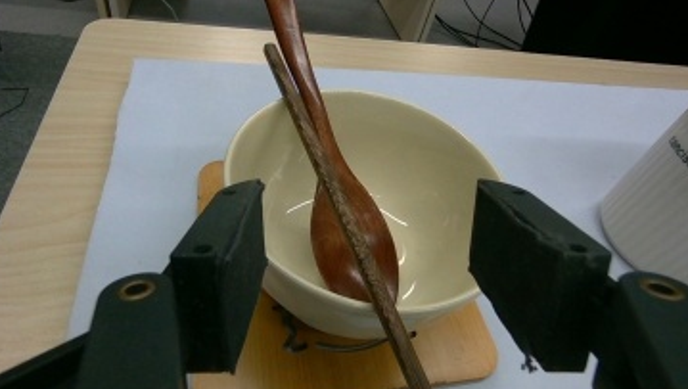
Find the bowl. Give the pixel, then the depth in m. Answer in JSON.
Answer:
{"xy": [428, 152], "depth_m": 0.216}

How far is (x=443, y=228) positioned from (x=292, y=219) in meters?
0.076

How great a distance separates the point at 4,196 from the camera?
3.059 feet

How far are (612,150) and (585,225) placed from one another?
0.368 feet

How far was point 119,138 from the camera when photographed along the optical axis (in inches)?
9.92

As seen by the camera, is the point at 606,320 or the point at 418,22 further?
the point at 418,22

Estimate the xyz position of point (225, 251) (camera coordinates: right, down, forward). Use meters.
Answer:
(-0.020, 0.010, 0.070)

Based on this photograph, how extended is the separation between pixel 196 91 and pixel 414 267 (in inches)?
7.91

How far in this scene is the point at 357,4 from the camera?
6.772ft

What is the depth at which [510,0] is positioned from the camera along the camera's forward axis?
7.374 ft

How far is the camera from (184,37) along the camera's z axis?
377mm

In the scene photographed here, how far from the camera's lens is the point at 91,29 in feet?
1.168

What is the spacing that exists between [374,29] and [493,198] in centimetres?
198.8

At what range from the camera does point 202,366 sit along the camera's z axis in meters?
0.073

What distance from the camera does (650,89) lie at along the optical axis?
453 millimetres

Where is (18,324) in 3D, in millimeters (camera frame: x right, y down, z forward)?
(-150, 60, 188)

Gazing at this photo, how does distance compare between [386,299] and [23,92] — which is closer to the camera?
[386,299]

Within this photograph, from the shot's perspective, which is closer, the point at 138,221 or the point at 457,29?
the point at 138,221
